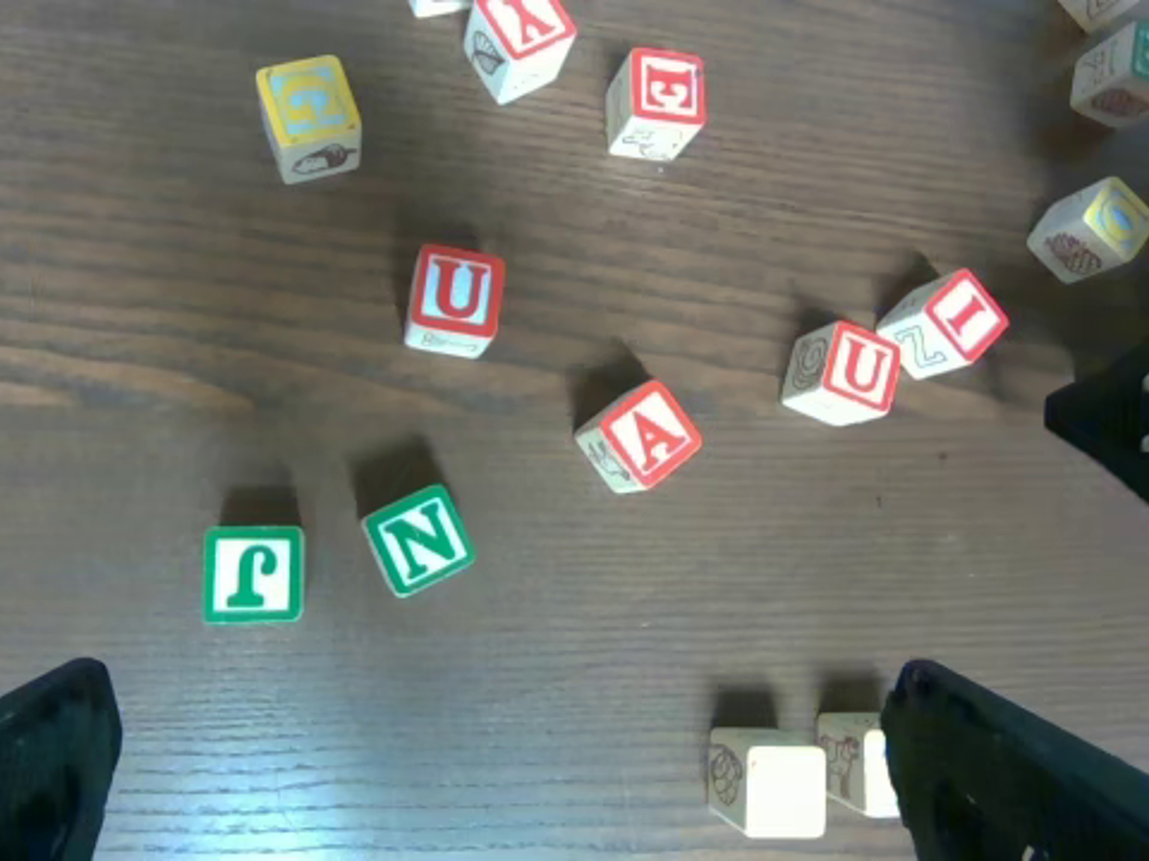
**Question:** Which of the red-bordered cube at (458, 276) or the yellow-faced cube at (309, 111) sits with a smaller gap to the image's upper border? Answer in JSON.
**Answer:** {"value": "the yellow-faced cube"}

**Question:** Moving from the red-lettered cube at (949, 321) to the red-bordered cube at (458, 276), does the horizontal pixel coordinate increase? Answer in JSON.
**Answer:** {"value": "no"}

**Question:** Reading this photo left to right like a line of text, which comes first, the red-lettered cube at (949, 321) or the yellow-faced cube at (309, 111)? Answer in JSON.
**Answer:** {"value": "the yellow-faced cube"}

